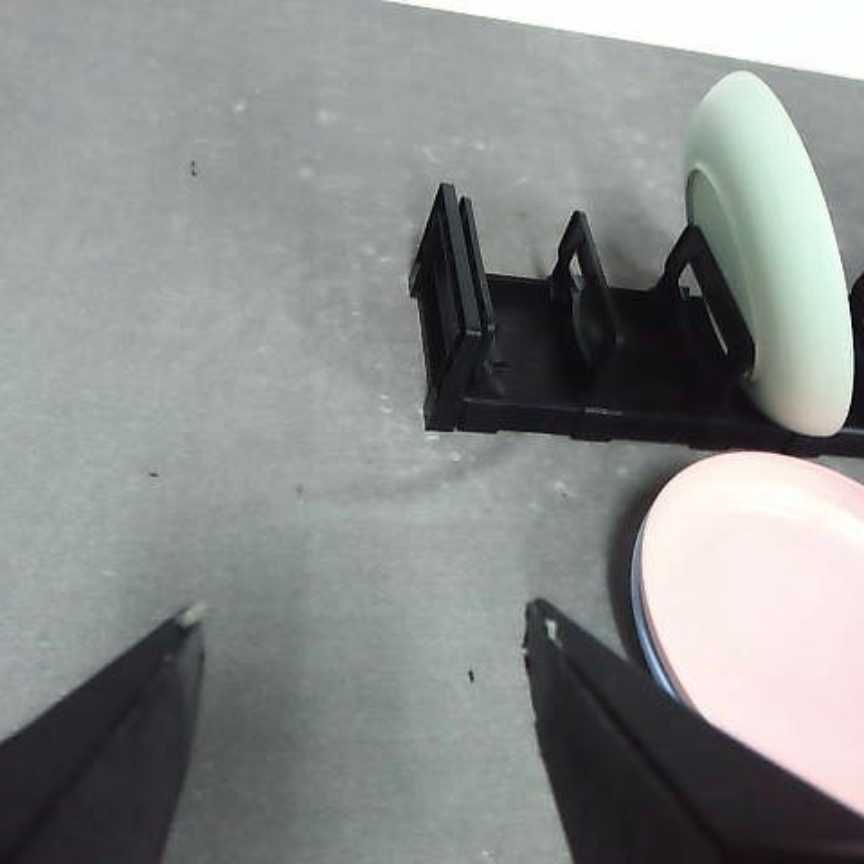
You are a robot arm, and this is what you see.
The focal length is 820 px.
Report fingertip-to-pink plate at column 794, row 630 range. Reply in plain English.
Answer:
approx 37.1cm
